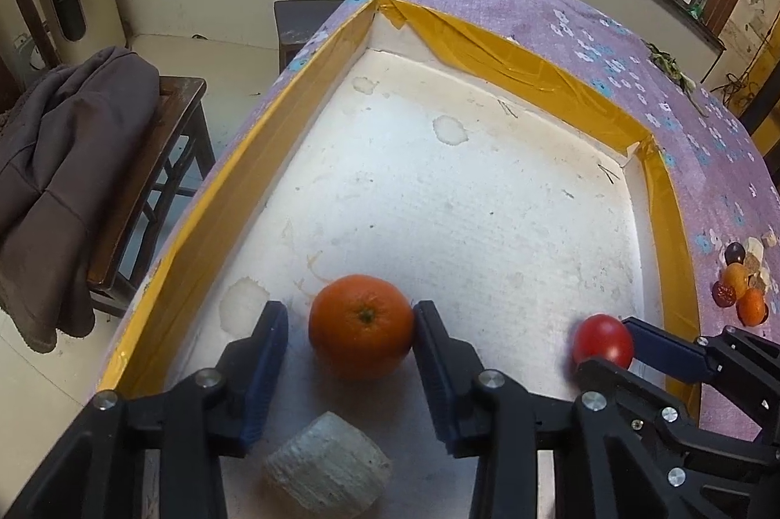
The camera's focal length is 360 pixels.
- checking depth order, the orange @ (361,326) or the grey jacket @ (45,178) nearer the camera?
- That would be the orange.
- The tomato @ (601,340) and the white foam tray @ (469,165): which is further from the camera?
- The white foam tray is further away.
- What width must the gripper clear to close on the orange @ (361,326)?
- 3.3 cm
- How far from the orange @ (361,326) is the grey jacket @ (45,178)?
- roughly 51.6 cm
